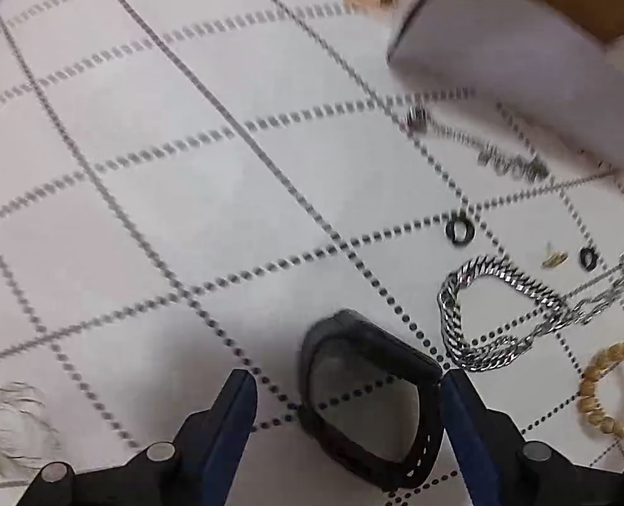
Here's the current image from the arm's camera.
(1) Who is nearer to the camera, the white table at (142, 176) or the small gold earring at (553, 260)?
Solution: The white table
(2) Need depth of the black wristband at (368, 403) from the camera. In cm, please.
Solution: About 14.3 cm
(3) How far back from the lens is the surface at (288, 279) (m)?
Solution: About 0.143 m
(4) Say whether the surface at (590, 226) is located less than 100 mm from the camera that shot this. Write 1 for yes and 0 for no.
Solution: 0
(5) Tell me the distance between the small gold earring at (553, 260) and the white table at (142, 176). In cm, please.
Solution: About 19.2 cm
